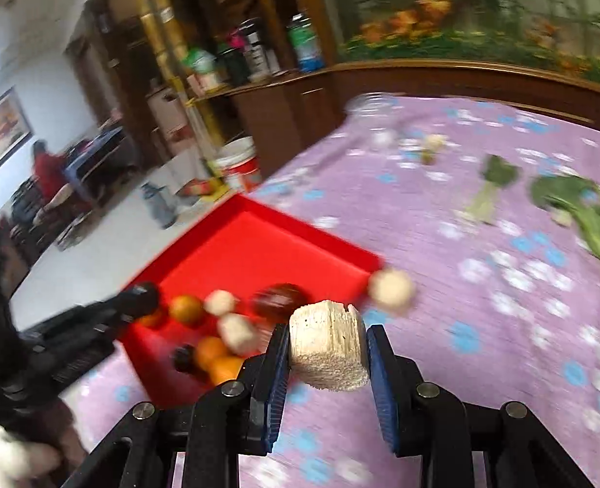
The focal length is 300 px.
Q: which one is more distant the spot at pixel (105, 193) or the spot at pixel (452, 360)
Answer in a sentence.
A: The spot at pixel (105, 193) sits farther back.
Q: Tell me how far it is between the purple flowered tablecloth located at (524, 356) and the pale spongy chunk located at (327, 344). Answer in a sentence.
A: It comes to 19.0 cm.
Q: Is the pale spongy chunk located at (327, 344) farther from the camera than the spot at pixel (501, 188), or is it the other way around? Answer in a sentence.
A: The spot at pixel (501, 188) is deeper.
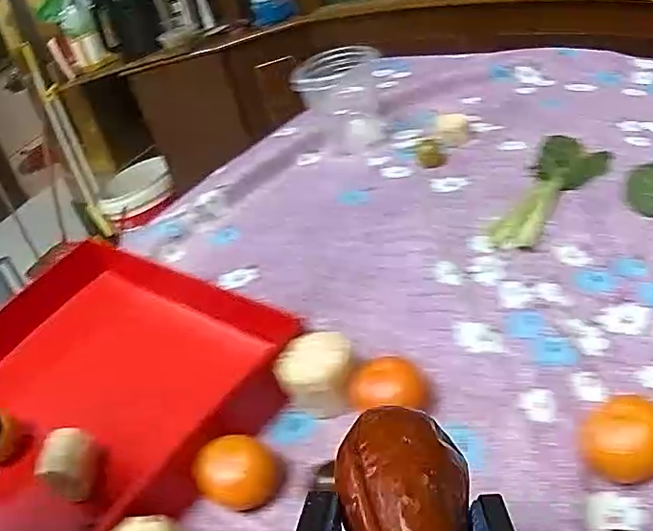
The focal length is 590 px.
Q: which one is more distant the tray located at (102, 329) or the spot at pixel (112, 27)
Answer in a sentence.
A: The spot at pixel (112, 27) sits farther back.
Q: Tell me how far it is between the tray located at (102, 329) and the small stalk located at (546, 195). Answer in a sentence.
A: It comes to 31.9 cm.
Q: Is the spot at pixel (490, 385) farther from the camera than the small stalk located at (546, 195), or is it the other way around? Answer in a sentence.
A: The small stalk located at (546, 195) is deeper.
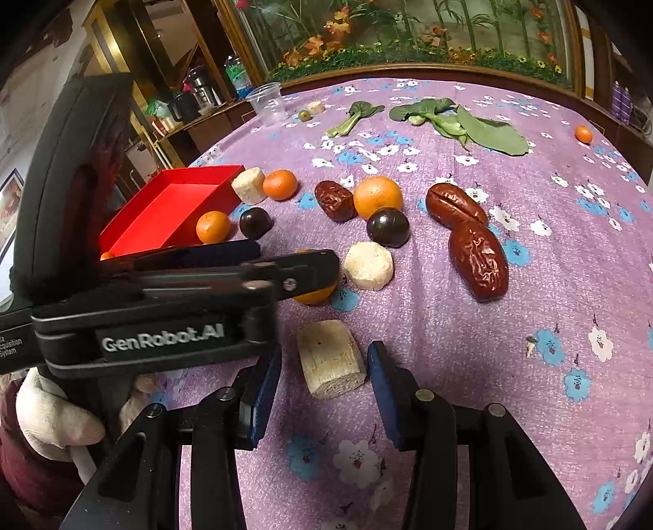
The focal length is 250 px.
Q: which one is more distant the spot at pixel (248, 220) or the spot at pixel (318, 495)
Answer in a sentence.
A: The spot at pixel (248, 220) sits farther back.
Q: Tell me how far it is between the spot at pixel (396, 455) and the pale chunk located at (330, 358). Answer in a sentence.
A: It comes to 5.8 cm.
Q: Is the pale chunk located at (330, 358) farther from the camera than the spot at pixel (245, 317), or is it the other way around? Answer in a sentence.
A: The pale chunk located at (330, 358) is deeper.
